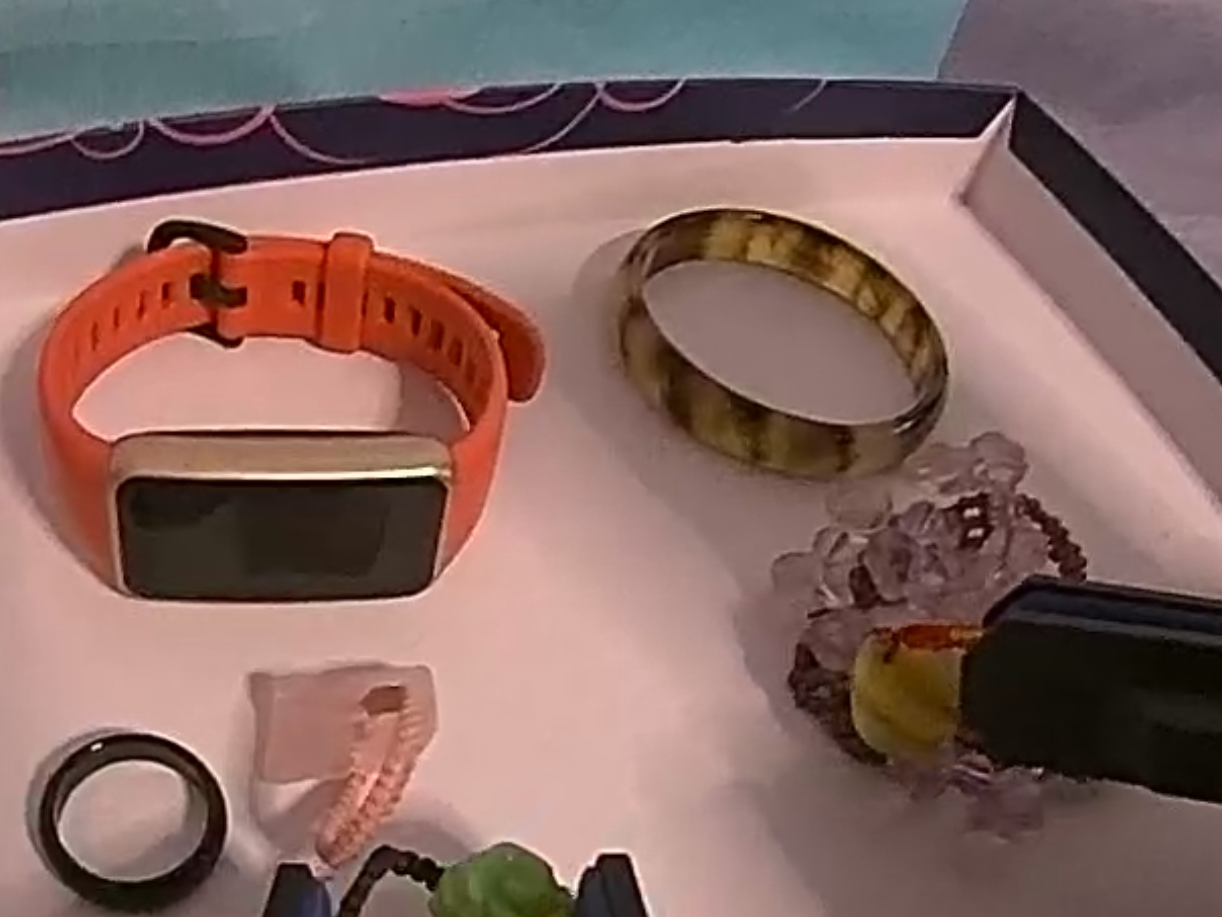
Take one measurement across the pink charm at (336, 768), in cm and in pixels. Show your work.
Real size ≈ 1.9 cm
Edge pixels: (257, 771), (413, 767)
Apparent size = sqrt((413 - 257)^2 + (771 - 767)^2) = 156 px
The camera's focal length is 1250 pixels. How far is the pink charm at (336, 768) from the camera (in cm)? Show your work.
Distance = focal length * real size / apparent size = 1250 * 1.9 / 156 = 15.2 cm
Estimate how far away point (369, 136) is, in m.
0.20
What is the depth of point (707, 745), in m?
0.16
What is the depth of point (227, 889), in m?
0.14
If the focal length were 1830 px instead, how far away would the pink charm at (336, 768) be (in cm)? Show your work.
Distance = focal length * real size / apparent size = 1830 * 1.9 / 156 = 22.3 cm
